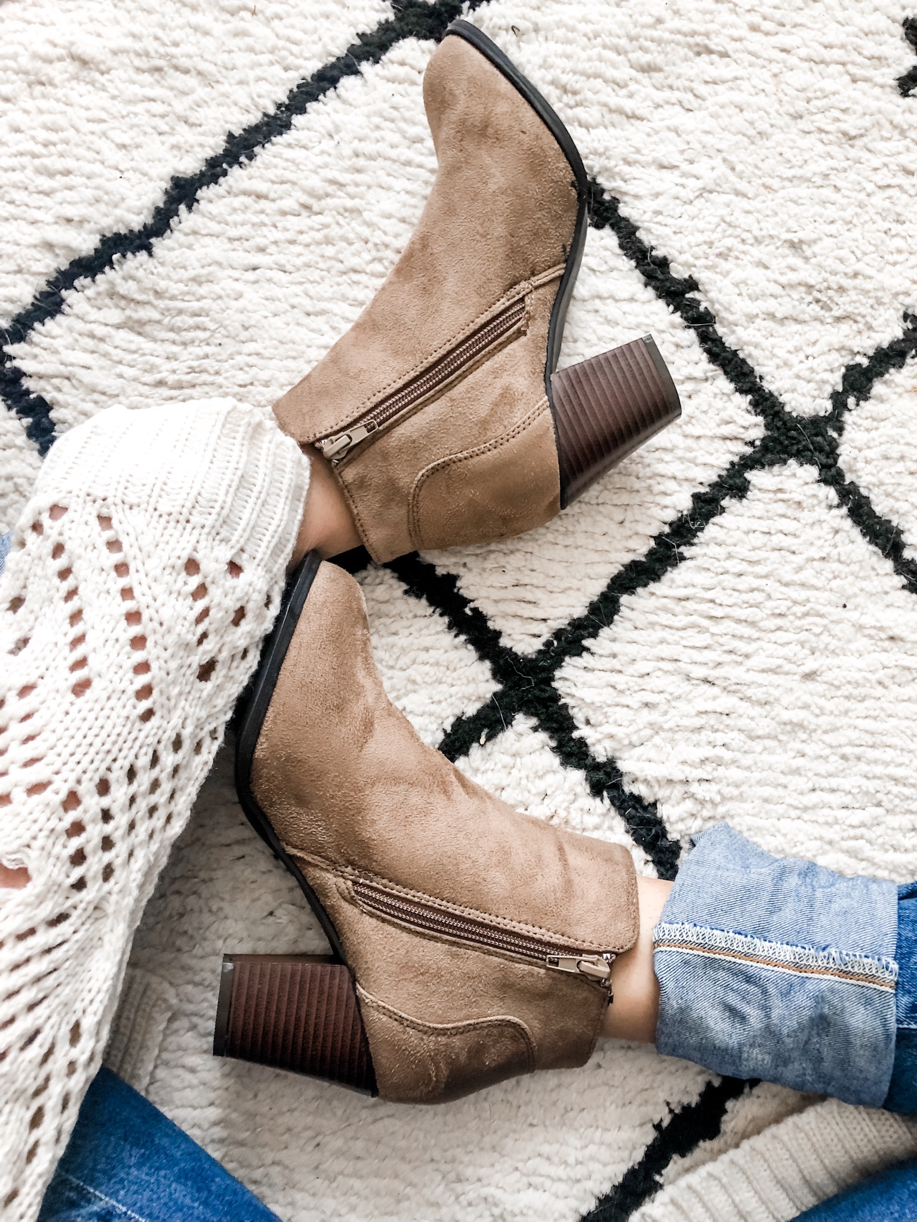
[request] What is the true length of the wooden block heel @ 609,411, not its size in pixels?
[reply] The true length of the wooden block heel @ 609,411, not its pixel size, is 8.0 centimetres.
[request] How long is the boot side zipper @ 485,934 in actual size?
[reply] The longest measurement of the boot side zipper @ 485,934 is around 10.8 centimetres.
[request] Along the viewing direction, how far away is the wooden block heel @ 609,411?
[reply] From the lens, the wooden block heel @ 609,411 is about 50.4 centimetres away.
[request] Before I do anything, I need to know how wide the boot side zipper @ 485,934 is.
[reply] The true width of the boot side zipper @ 485,934 is 1.1 centimetres.
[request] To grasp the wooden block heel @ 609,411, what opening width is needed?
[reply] The span of the wooden block heel @ 609,411 from edge to edge is 4.9 centimetres.
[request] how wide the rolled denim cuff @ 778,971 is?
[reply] The true width of the rolled denim cuff @ 778,971 is 12.1 centimetres.
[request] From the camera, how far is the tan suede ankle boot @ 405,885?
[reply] Looking through the camera, the tan suede ankle boot @ 405,885 is about 47.2 centimetres away.
